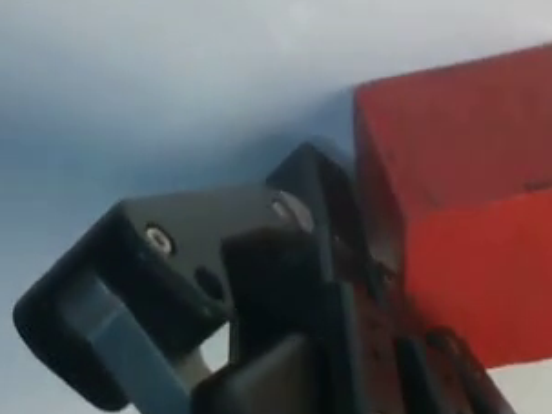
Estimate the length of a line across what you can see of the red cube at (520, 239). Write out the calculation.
Real span ≈ 7.0 cm
Opposite edges: (483, 60), (545, 358)
Apparent span = √((545 − 483)² + (358 − 60)²) = 304 px
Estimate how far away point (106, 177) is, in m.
0.277
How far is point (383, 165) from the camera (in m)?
0.238
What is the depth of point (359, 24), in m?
0.254
